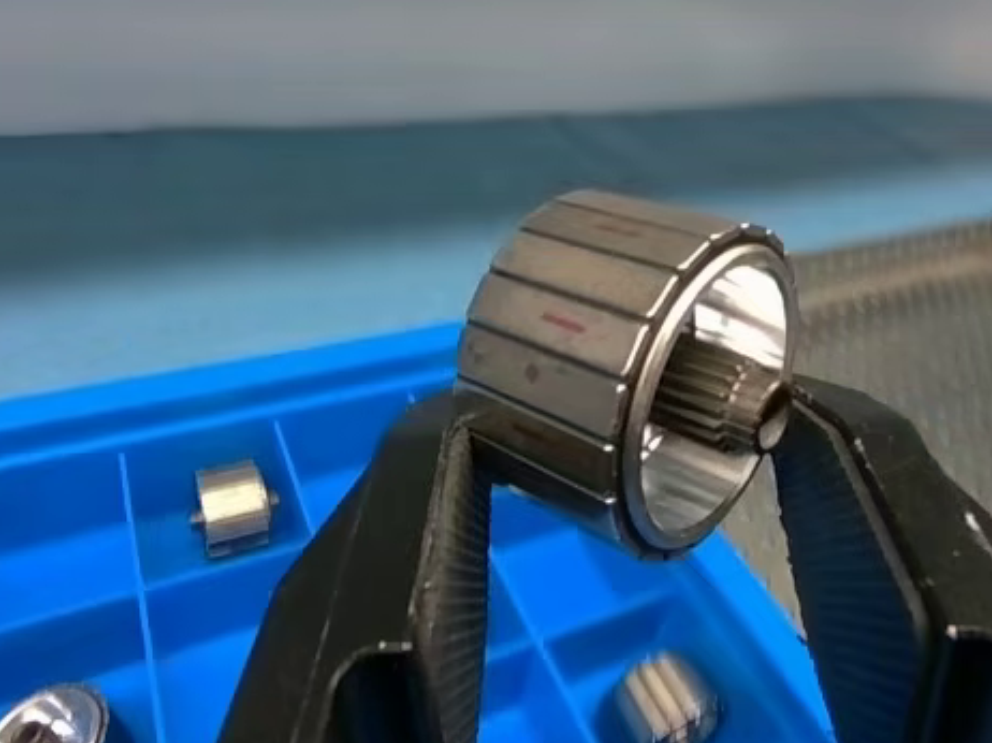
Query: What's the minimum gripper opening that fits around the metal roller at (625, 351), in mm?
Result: 37 mm
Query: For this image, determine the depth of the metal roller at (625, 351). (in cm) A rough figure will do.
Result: 8 cm
